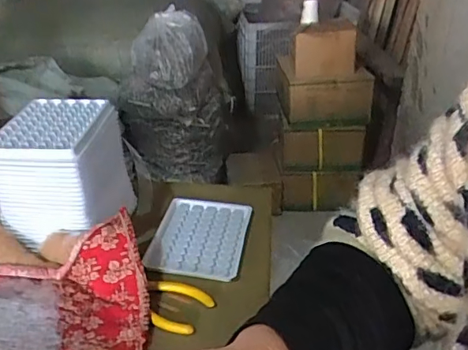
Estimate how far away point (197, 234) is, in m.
0.524
